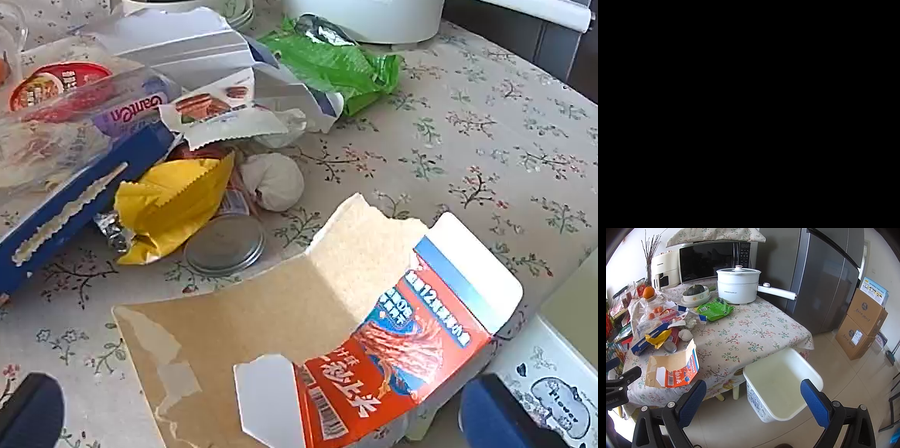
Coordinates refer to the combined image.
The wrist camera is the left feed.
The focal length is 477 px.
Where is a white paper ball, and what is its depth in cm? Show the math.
Location: (274, 180)
Opposite edges: (256, 154), (291, 206)
Span in the image = √((291 - 256)² + (206 - 154)²) = 63 px
True span ≈ 4.4 cm
Distance from the camera = focal length · true span / span in the image = 477 · 4.4 / 63 = 33.3 cm
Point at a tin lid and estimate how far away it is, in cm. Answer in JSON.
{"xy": [224, 244], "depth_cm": 29.1}
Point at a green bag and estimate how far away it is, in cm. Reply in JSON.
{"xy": [334, 64], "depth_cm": 48.3}
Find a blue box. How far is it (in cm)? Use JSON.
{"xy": [65, 222], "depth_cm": 25.1}
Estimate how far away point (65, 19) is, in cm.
58.9
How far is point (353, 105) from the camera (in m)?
0.411
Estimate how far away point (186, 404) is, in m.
0.218
